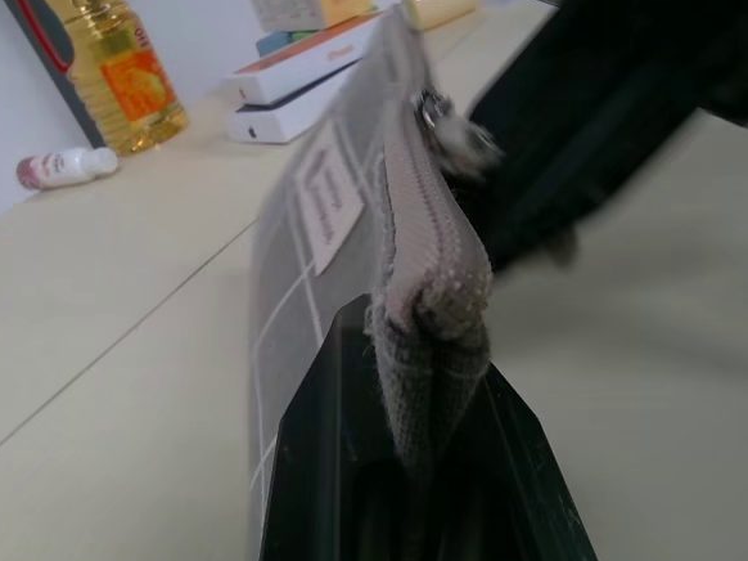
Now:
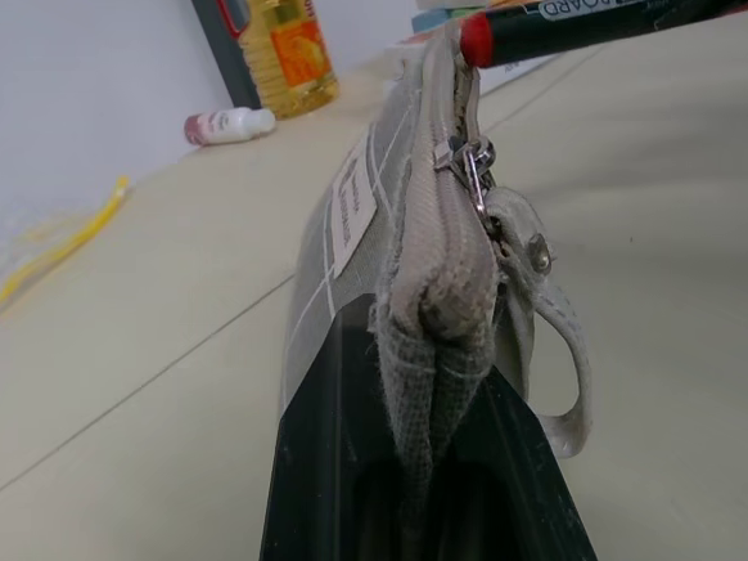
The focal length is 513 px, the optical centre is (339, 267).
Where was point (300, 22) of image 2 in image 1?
[132, 53]
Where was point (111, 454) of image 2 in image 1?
out of view
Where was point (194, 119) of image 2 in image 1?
[27, 162]
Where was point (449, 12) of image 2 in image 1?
[290, 35]
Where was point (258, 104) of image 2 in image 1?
[101, 141]
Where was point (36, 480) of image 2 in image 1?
out of view
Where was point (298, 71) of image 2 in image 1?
[138, 104]
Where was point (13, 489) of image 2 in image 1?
out of view
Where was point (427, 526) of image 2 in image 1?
on the gripper
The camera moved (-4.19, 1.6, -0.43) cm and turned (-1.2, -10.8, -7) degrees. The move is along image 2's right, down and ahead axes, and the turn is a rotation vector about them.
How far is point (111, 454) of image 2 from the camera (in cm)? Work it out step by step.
Match in image 1: out of view, so can't triangulate
Depth ≈ 20.6 cm
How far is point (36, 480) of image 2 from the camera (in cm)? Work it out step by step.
Match in image 1: out of view, so can't triangulate
Depth ≈ 20.8 cm
